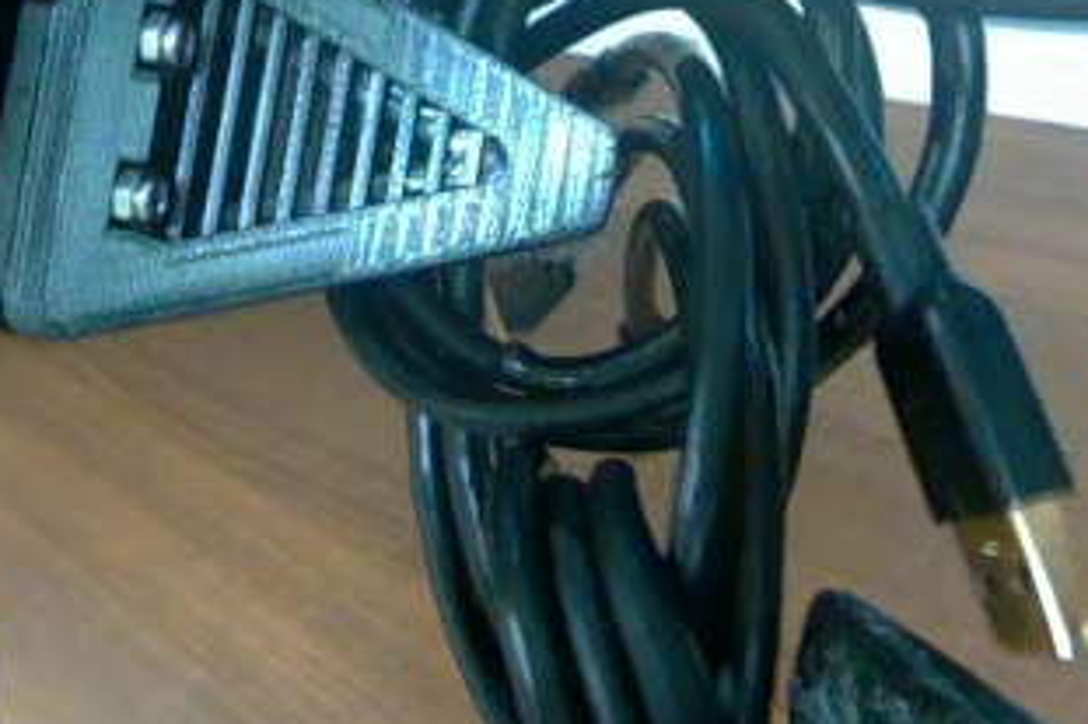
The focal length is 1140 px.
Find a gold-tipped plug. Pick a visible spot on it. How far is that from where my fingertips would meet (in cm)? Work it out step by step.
Where the fingertips would meet: pixel (398, 656), depth ≈ 9.5 cm
Gold-tipped plug: pixel (1044, 617), depth ≈ 9.2 cm
Ahead = object depth - fingertip depth = 9.2 - 9.5 = -0.3 cm
Right of the fingertips ≈ 5.3 cm
Down from the fingertips ≈ -0.4 cm
Total distance = √(ahead² + right² + down²) = √((-0.3)² + 5.3² + (-0.4)²) = 5.3 cm
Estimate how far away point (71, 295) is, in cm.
14.8
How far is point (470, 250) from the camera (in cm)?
15.3
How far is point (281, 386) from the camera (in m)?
0.678
